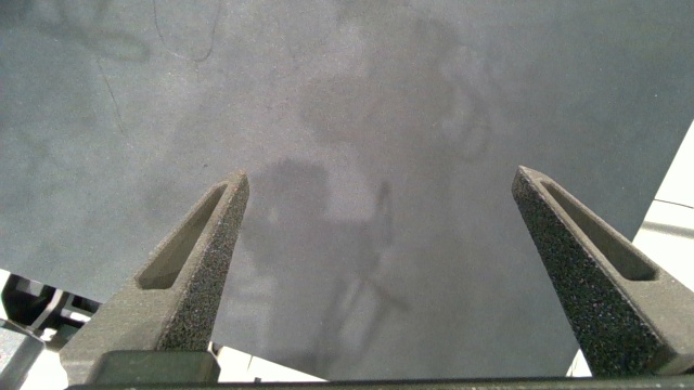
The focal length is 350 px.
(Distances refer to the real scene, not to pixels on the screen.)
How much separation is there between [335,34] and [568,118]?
23.1cm

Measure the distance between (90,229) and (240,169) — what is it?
12.7 cm

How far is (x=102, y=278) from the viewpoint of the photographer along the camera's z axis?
28.5cm

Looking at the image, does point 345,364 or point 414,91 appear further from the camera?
point 345,364

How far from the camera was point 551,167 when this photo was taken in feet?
1.097

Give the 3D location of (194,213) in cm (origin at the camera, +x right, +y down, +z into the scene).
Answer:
(-4.5, 0.5, 10.0)

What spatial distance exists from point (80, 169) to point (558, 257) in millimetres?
324

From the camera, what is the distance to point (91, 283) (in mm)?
284

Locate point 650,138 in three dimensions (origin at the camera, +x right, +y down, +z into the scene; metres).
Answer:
(0.296, -0.057, 0.347)

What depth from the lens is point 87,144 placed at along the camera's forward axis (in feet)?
0.892

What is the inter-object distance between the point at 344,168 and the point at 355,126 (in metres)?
0.037

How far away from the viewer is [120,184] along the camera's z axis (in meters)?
0.279

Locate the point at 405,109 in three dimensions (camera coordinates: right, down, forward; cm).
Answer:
(4.6, -7.5, 30.7)

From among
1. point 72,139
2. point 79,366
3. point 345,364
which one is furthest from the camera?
point 345,364

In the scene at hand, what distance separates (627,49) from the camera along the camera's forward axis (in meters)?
0.332

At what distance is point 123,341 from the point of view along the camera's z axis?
6.6cm

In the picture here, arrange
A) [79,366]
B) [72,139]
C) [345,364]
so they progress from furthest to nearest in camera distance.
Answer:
[345,364] > [72,139] > [79,366]

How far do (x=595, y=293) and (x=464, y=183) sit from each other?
24.7cm

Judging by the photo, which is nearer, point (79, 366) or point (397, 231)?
point (79, 366)

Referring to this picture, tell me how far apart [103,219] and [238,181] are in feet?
0.757

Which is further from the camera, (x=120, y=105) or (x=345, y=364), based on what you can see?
(x=345, y=364)

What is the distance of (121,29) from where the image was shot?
26.6cm

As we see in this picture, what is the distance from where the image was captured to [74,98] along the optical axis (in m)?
0.267
